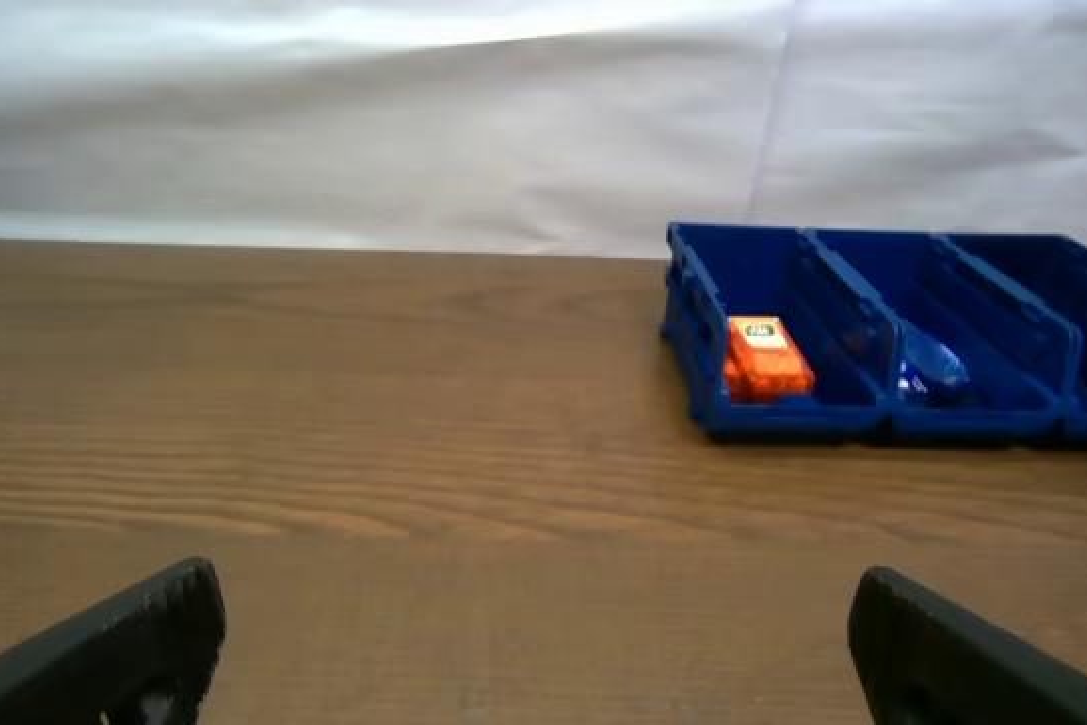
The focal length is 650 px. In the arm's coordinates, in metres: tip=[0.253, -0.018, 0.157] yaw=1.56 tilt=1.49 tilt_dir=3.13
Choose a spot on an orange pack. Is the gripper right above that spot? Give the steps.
Orange pack: pixel (767, 371)
Going straight down, the gripper lands: below the image
Gap right in the image ≈ 0.130 m
Gap up in the image ≈ 0.264 m
Image right, in the arm's axes = (cos(yaw), sin(yaw)) = (cos(1.56), sin(1.56)) = (0.011, 1.000)
Image up, in the arm's axes = (-sin(yaw), cos(yaw)) = (-1.000, 0.011)
Move = gap right × image right + gap up × image up = 0.130 × (0.011, 1.000) + 0.264 × (-1.000, 0.011) = (-0.263, 0.133) m
New position = tip + move = (0.253, -0.018) + (-0.263, 0.133) = (-0.010, 0.115) m
Distance to move = √((-0.263)² + 0.133²) = 0.295 m
Lined up (within 0.02 m)? 0.295 ≥ 0.02, so no
